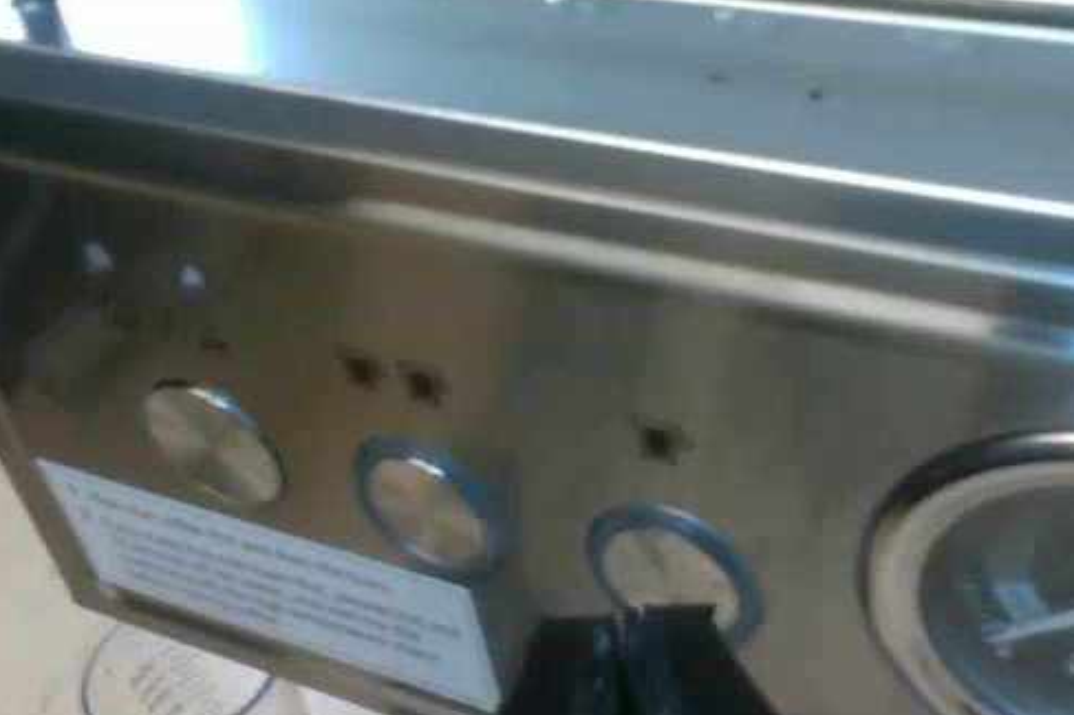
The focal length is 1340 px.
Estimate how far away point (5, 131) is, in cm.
14.6
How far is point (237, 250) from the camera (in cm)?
14.1
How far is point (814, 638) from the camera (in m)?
0.14
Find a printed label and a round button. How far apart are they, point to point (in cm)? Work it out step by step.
Printed label: pixel (404, 625), depth ≈ 17.2 cm
Round button: pixel (203, 431), depth ≈ 16.4 cm
Difference in the image plane ≈ 3.4 cm
Depth difference = 17.2 - 16.4 = 0.8 cm
Straight-line distance = √(difference in the image plane² + depth difference²) = √(3.4² + 0.8²) = 3.5 cm
